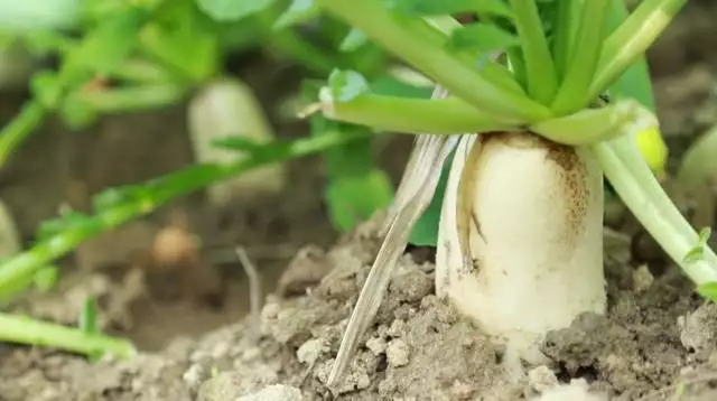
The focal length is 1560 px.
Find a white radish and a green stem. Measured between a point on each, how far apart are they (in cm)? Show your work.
White radish: pixel (521, 238), depth ≈ 66.1 cm
Green stem: pixel (411, 113), depth ≈ 62.9 cm
Gap in the image plane ≈ 7.0 cm
Depth gap = 66.1 - 62.9 = 3.2 cm
Total distance = √(gap in the image plane² + depth gap²) = √(7.0² + 3.2²) = 7.7 cm
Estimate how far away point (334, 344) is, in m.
0.689
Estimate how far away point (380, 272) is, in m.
0.671
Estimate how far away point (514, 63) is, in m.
0.667
